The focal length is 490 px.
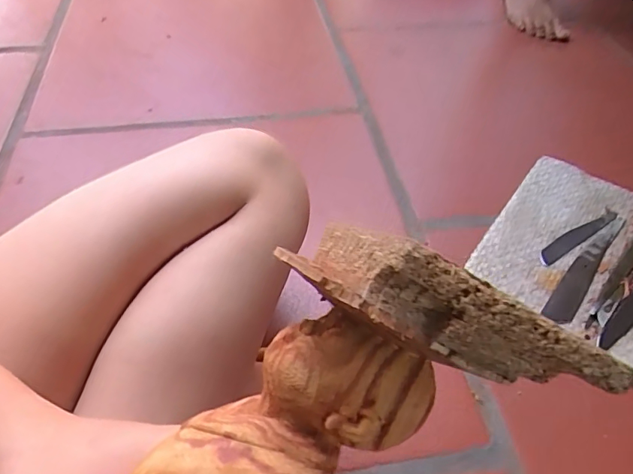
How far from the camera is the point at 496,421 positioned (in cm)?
43.3

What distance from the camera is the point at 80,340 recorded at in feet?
1.016

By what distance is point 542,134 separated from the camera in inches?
50.77

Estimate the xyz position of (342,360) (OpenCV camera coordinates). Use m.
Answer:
(0.007, 0.035, 0.137)

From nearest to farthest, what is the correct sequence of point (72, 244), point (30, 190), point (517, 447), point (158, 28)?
point (72, 244)
point (517, 447)
point (30, 190)
point (158, 28)

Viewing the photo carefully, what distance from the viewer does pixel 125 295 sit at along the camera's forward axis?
0.329 metres

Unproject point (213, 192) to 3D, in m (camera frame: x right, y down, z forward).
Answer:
(-0.078, -0.034, 0.364)

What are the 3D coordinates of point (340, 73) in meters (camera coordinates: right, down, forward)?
(0.046, -0.322, 0.954)

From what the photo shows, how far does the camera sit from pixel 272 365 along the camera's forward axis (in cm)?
14.3

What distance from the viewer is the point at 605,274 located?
557 mm

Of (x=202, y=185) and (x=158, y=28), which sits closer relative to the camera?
(x=202, y=185)

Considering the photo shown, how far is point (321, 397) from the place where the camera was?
0.439 feet

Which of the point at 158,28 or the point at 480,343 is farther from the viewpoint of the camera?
the point at 158,28

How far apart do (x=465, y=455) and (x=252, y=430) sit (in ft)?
1.104

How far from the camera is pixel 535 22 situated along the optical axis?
43.78 inches

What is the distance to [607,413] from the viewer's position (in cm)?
43.9

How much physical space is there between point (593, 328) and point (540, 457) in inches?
6.32

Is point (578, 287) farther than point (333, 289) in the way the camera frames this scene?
Yes

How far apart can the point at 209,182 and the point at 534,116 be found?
1.111m

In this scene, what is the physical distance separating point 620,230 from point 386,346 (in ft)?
1.943

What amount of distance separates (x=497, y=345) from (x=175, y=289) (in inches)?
9.76

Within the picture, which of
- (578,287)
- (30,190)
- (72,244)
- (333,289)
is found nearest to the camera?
(333,289)

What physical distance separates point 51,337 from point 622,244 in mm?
612
